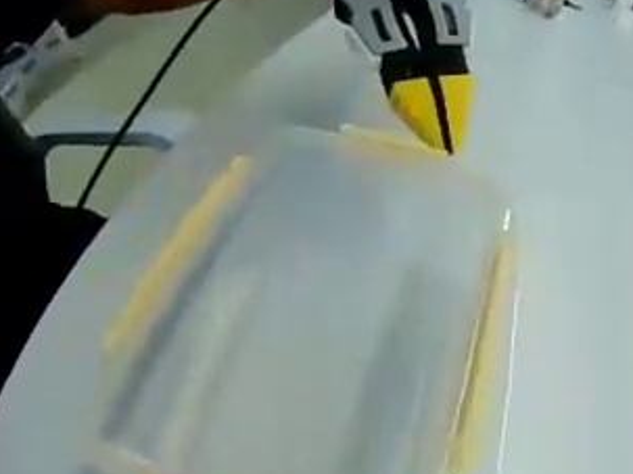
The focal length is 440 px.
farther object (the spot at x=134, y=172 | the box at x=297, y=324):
spot at x=134, y=172
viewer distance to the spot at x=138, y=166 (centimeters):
160.7
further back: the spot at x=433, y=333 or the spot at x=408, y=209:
spot at x=408, y=209
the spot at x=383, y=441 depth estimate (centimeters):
20.3
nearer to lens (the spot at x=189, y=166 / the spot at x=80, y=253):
spot at x=189, y=166
